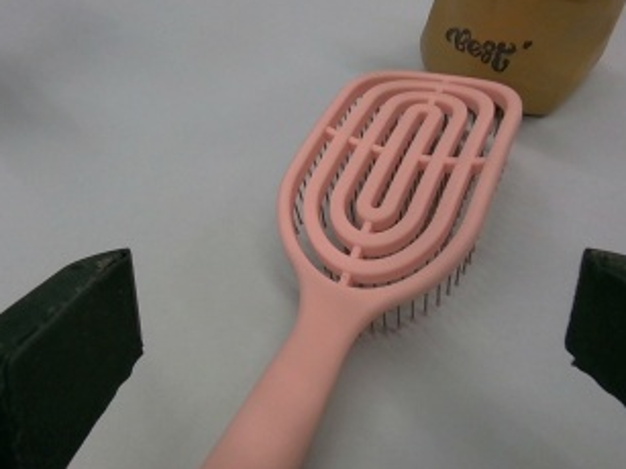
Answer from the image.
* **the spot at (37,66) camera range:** 302 mm.
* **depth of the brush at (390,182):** 165 mm.
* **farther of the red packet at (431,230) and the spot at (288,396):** No red packet in this image.
